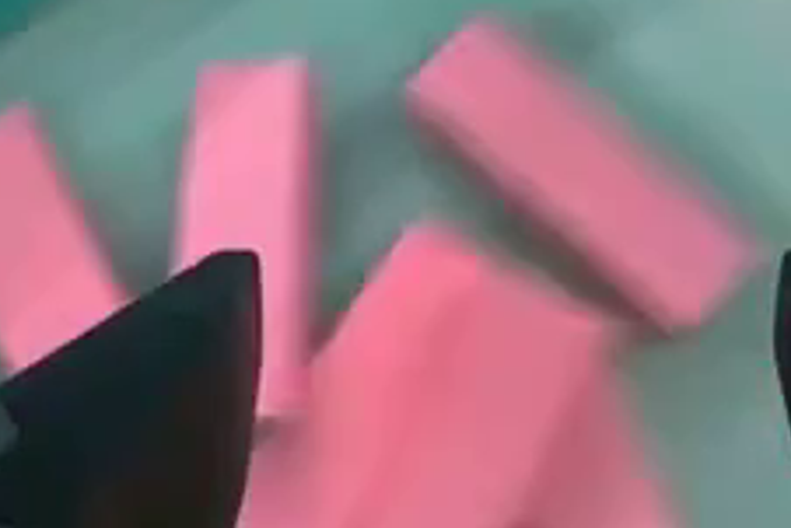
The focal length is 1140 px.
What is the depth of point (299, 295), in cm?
23.3
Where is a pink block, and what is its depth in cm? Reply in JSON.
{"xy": [516, 117], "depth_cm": 24.0}
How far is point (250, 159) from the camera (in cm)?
24.2
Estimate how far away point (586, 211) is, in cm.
23.3
